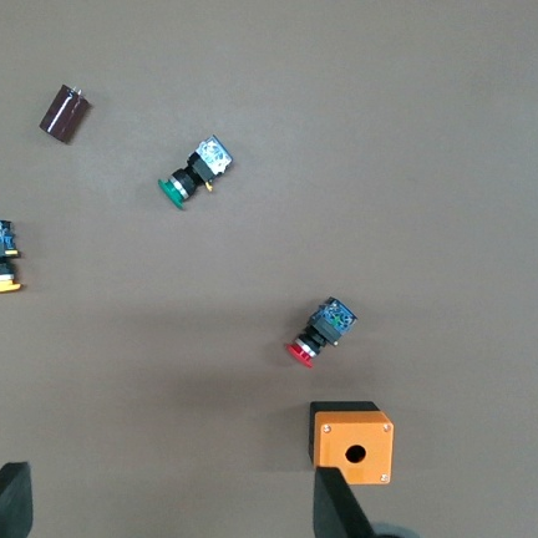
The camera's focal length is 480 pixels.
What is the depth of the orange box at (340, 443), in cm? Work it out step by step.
True size ≈ 8.7 cm
Edges: (310, 443), (392, 443)
Size in pixels = 392 - 310 = 82 px
Depth = focal length * true size / size in pixels = 480 * 8.7 / 82 = 50.9 cm
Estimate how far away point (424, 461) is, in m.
0.579
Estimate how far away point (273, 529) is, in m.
0.599
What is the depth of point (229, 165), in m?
0.525
